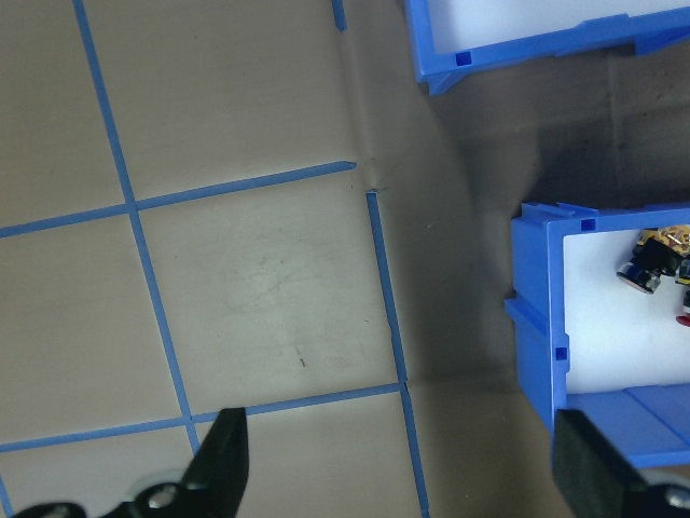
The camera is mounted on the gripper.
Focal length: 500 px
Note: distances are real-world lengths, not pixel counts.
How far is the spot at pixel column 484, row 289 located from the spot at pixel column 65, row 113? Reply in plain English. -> The distance is about 44.7cm.
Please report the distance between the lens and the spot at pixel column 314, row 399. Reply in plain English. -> It's 53.3cm away.
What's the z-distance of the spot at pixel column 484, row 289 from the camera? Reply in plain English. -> 50.2cm.
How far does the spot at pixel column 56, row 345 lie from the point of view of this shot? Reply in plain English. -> Roughly 53.3cm.
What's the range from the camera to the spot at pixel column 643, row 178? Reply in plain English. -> Its depth is about 47.3cm.
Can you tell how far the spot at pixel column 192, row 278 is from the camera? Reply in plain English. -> 51.2cm.
